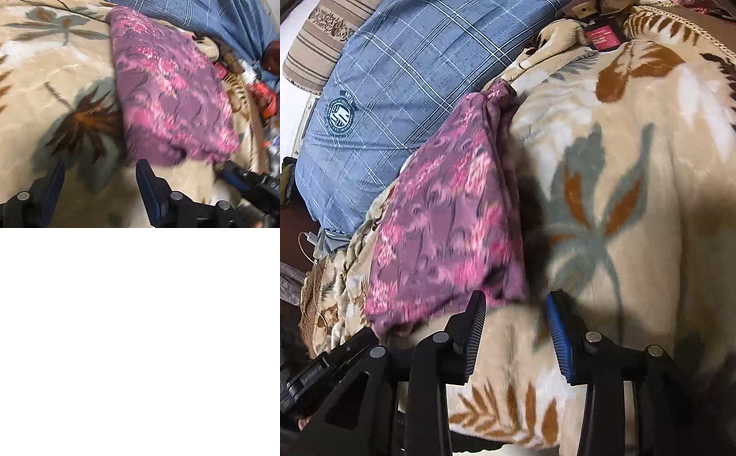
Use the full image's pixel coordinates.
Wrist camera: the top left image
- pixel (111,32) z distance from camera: 25.9cm
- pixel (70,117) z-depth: 15.7cm
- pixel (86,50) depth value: 21.7cm
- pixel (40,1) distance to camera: 23.8cm
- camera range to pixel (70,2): 28.1cm
